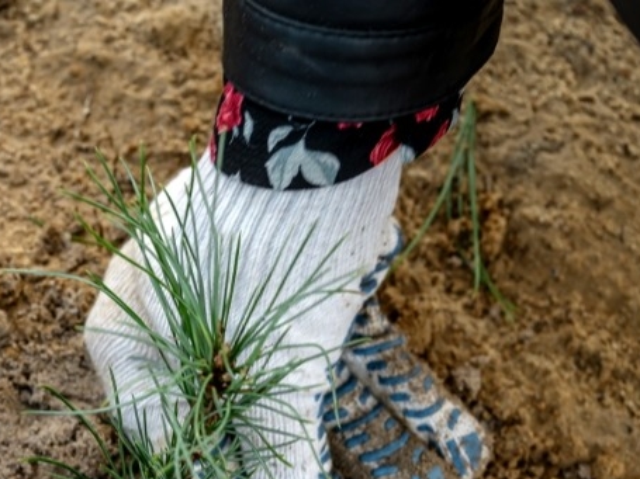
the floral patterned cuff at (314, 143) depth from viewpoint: 599 millimeters
